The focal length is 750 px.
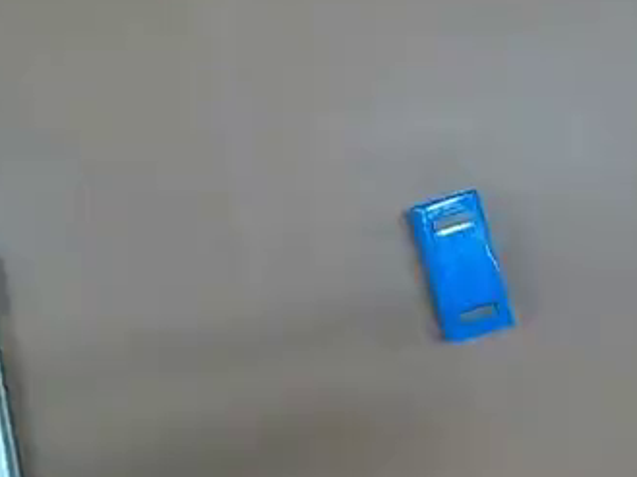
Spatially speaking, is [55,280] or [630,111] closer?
[630,111]

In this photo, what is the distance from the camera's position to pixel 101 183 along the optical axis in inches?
24.32

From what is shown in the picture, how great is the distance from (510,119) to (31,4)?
1.243ft

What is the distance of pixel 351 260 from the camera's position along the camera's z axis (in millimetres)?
595

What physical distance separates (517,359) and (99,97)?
0.387 metres

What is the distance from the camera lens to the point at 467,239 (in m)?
0.553

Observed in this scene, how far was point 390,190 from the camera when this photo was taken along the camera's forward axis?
59.0 cm

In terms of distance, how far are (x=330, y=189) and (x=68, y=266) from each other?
0.216 m

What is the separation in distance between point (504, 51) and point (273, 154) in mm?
196

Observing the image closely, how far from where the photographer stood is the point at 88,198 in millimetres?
619

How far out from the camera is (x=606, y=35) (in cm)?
56.7

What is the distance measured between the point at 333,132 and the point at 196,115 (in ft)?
0.353

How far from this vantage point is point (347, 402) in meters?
0.598

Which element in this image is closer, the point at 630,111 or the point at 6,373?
the point at 630,111

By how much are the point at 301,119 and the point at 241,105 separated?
0.156 feet

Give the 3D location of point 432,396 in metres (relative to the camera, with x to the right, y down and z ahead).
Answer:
(0.092, 0.127, 0.590)

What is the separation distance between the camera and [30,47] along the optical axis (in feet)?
2.039

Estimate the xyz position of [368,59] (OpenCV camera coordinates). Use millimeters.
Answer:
(40, -138, 590)

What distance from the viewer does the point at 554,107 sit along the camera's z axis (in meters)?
0.573

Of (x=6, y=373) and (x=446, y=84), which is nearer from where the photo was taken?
(x=446, y=84)

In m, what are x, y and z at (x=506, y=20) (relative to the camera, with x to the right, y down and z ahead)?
(0.146, -0.168, 0.576)
